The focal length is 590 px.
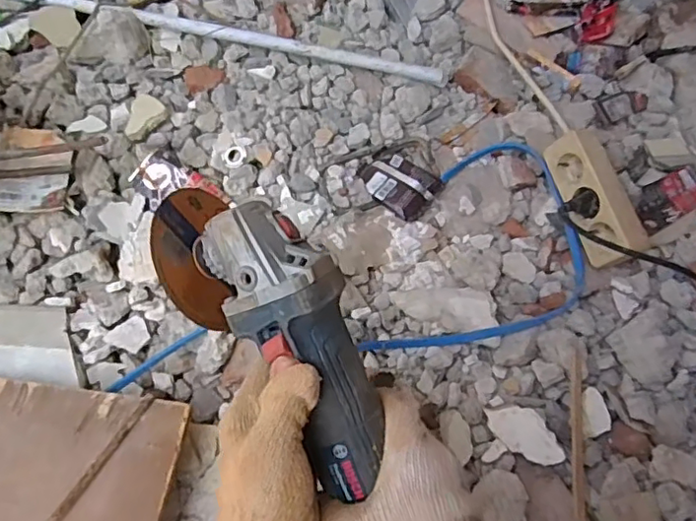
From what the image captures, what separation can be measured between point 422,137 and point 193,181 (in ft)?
0.965

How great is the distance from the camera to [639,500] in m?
0.576

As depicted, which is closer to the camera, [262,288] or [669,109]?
[262,288]

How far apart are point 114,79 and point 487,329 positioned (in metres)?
0.581

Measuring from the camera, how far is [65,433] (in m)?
0.556

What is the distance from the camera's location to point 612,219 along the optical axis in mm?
641

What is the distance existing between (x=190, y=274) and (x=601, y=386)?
0.446 m

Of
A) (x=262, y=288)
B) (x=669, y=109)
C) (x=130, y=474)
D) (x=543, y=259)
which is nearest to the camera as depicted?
(x=262, y=288)

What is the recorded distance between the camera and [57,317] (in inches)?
24.71

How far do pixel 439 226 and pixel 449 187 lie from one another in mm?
57

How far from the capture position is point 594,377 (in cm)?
62.7

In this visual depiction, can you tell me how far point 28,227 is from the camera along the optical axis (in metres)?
0.691

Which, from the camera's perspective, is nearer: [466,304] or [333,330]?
[333,330]

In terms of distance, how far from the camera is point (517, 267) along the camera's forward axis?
0.683 m

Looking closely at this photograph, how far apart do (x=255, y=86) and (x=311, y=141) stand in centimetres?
11.7

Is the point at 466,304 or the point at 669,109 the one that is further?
the point at 669,109

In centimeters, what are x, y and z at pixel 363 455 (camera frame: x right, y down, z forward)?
(1.1, 12.4, 39.0)

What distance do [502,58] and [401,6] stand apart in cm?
17.5

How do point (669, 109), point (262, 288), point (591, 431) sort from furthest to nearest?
point (669, 109), point (591, 431), point (262, 288)

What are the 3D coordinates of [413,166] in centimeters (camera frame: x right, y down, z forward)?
(8.2, -11.8, 72.5)

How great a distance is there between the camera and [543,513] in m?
0.578

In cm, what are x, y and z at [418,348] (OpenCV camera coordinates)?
(7.7, 9.3, 64.6)

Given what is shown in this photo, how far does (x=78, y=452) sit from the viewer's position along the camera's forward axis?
54.9 cm
